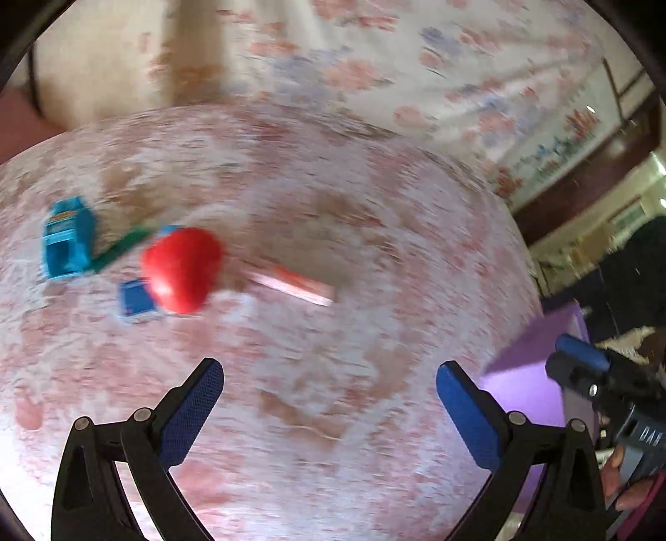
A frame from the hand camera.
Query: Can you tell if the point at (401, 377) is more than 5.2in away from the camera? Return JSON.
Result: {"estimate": true}
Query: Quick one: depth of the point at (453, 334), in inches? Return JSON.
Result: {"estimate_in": 11.8}
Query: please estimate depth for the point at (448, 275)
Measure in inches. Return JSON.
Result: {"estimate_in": 13.2}
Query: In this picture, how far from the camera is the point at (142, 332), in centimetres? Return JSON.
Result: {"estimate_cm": 18.7}
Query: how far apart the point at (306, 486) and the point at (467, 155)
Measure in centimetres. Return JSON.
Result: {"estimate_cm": 103.9}
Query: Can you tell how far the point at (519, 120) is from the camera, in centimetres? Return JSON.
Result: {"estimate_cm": 57.7}
